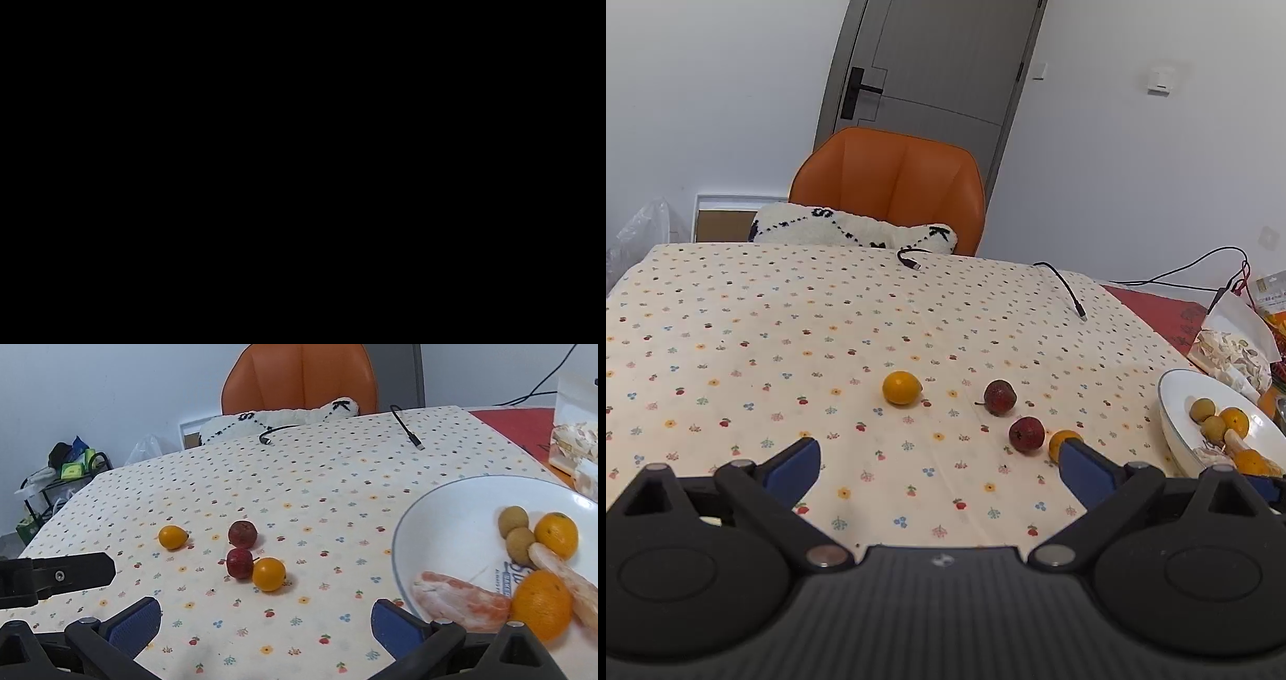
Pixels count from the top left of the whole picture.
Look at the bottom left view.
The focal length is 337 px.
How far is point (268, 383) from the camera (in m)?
0.96
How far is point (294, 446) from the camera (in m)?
0.49
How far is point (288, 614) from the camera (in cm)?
22.3
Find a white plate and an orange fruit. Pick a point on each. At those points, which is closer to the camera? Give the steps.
White plate: pixel (449, 516), depth ≈ 23.4 cm
Orange fruit: pixel (173, 536), depth ≈ 31.4 cm
Depths: 23.4 < 31.4
Closer: white plate
